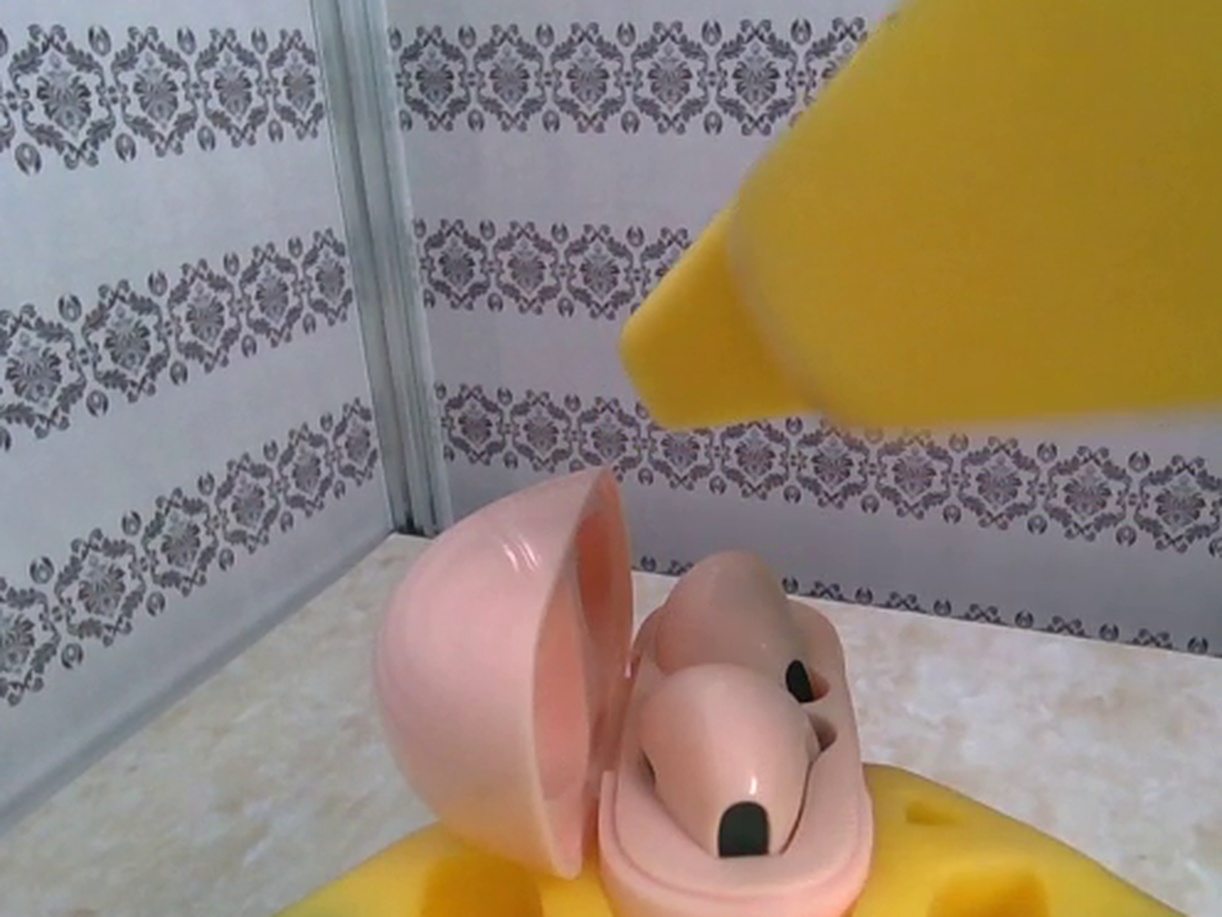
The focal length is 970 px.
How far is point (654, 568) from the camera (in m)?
0.799
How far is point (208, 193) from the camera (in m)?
0.607
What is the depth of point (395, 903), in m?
0.065
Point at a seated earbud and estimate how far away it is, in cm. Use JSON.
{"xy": [730, 748], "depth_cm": 6.7}
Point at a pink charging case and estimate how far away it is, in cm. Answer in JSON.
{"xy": [528, 718], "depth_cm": 6.1}
